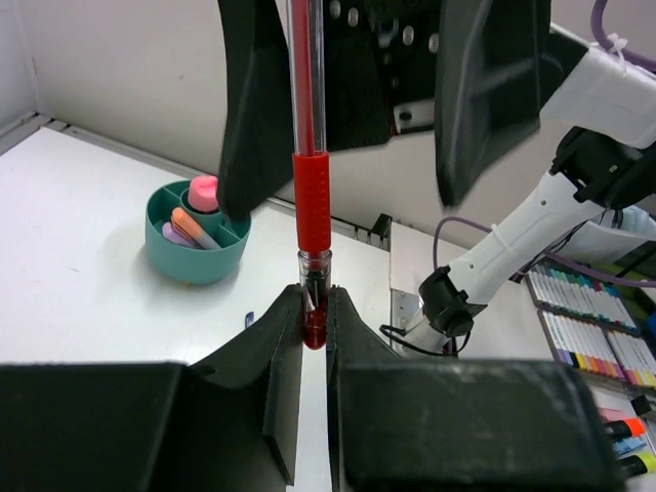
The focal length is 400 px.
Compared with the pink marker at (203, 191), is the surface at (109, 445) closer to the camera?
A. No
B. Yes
B. Yes
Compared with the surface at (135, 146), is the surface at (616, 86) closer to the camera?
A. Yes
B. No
A. Yes
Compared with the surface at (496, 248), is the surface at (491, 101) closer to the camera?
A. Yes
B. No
A. Yes
